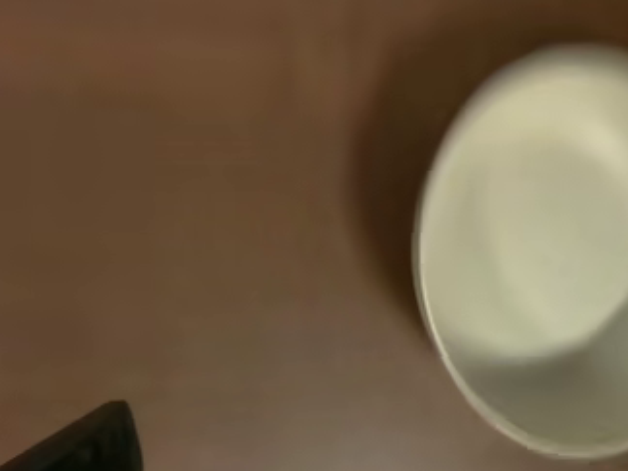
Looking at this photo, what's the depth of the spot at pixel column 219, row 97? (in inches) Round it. Roughly 12 inches.
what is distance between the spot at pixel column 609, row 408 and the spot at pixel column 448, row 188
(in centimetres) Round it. I'd say 15 centimetres.
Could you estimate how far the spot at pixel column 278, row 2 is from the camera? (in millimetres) Maybe 326 millimetres.
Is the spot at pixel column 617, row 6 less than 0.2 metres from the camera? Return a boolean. false
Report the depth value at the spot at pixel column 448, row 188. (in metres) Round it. The depth is 0.34 metres.
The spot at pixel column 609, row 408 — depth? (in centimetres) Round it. Its depth is about 33 centimetres.
